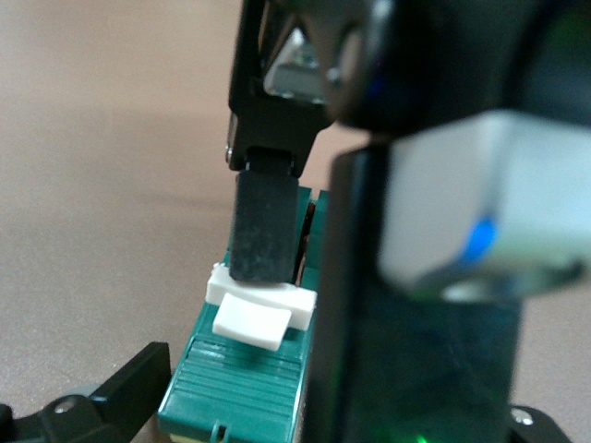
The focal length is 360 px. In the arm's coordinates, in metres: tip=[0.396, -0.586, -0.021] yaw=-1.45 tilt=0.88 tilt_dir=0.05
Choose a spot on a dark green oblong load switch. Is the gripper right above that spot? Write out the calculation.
Dark green oblong load switch: pixel (235, 378)
Spot straight below the gripper: (275, 360)
Gap right in the image ≈ -0.014 m
Gap up in the image ≈ -0.024 m
Image right, in the arm's axes = (cos(yaw), sin(yaw)) = (cos(-1.45), sin(-1.45)) = (0.121, -0.993)
Image up, in the arm's axes = (-sin(yaw), cos(yaw)) = (0.993, 0.121)
Move = gap right · image right + gap up · image up = -0.014 · (0.121, -0.993) + (-0.024) · (0.993, 0.121) = (-0.026, 0.011) m
Target = tip + move = (0.396, -0.586) + (-0.026, 0.011) = (0.370, -0.575) m
Distance to move = √((-0.026)² + 0.011²) = 0.028 m
Lined up (within 0.02 m)? 0.028 ≥ 0.02, so no
